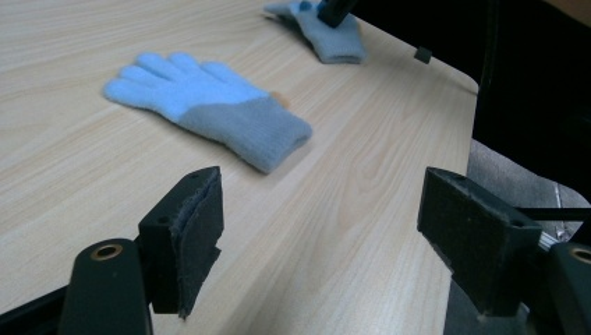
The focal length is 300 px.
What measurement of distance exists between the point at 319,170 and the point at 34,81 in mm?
186

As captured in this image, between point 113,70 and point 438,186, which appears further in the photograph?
point 113,70

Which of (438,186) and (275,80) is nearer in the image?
(438,186)

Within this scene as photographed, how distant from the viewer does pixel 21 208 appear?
0.134 m

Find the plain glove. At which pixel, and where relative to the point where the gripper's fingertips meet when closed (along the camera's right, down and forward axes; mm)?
(209, 105), offset (-65, -48, 83)

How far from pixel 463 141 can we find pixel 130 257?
29.9 cm

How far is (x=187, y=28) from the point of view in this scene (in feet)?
0.918

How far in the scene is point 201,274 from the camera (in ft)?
0.265

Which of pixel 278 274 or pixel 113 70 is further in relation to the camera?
pixel 113 70

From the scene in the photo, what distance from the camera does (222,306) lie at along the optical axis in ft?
0.428

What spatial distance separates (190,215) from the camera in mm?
73

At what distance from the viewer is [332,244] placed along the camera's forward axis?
0.167 meters

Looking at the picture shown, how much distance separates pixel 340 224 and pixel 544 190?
7.012ft

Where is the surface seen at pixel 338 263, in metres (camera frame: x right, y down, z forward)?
(0.022, 0.051, 0.161)

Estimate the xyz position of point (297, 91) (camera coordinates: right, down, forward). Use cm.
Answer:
(0.2, -6.6, 26.2)

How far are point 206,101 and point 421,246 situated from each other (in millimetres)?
165

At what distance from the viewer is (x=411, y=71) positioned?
0.363m

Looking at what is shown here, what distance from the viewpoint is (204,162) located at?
18.0 centimetres
